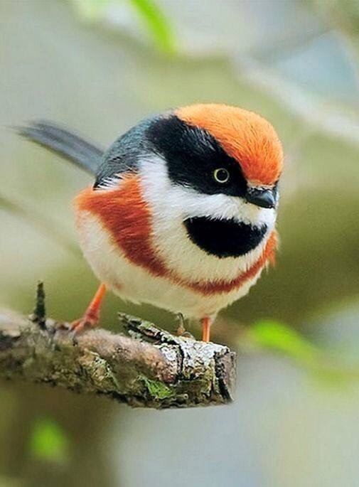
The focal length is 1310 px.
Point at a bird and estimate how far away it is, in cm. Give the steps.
Pixel: (176, 207)
Endpoints: (80, 235), (279, 178)
Span in pixels = sqrt((279 - 80)^2 + (235 - 178)^2) = 207 px
Real span ≈ 4.8 cm
Depth = focal length * real span / span in pixels = 1310 * 4.8 / 207 = 30.4 cm
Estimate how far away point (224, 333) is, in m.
0.353
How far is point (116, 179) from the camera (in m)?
0.322
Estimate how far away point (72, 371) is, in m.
0.254
